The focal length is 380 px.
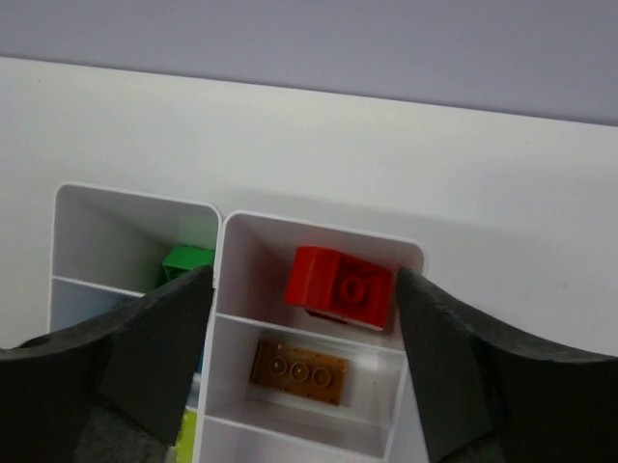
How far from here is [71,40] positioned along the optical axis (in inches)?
14.43

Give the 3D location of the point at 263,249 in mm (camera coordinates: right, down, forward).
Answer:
(-32, 12, 225)

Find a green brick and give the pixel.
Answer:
[188,261]

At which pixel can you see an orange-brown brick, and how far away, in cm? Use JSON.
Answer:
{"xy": [300, 372], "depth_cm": 27.2}

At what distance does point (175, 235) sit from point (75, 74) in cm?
27.9

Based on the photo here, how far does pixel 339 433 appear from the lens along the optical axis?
211 millimetres

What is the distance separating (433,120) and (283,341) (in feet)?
0.755

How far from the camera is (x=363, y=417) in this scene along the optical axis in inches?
10.44

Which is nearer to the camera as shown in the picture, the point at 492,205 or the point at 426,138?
the point at 492,205

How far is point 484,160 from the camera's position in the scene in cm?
32.2

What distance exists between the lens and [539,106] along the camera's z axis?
1.055ft

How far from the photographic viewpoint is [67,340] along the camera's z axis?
0.258 ft

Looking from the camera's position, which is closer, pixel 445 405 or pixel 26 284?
pixel 445 405

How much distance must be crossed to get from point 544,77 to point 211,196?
287 mm

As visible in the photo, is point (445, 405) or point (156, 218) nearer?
point (445, 405)

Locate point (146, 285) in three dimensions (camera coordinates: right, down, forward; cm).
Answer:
(-13.0, 4.2, 28.7)

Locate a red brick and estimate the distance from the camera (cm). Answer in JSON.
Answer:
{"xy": [340, 287], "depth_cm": 20.9}

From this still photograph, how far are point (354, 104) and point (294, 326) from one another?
20.8cm

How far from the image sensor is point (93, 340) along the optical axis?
0.255 ft

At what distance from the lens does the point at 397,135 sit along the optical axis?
0.338 m
